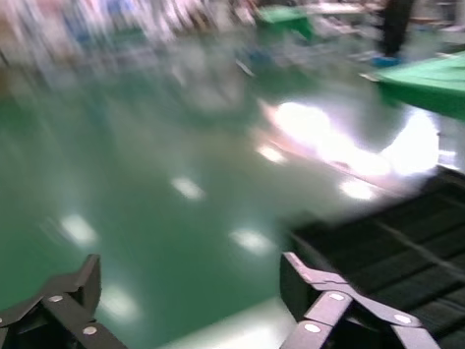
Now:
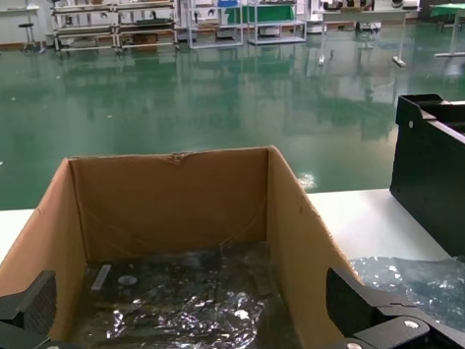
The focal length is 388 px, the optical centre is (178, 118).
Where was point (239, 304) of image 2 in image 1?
out of view
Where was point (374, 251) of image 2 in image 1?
out of view
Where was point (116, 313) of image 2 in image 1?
out of view
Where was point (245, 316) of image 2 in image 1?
out of view
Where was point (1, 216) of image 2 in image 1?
out of view
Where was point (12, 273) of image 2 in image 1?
out of view
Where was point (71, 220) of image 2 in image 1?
out of view
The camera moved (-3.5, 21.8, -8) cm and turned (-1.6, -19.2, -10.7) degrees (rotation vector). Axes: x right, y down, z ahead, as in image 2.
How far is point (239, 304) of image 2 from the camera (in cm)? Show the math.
In image 1: out of view, so can't triangulate
Depth by eye ≈ 40.1 cm
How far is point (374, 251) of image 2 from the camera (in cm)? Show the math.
In image 1: out of view, so can't triangulate
Depth by eye ≈ 49.6 cm
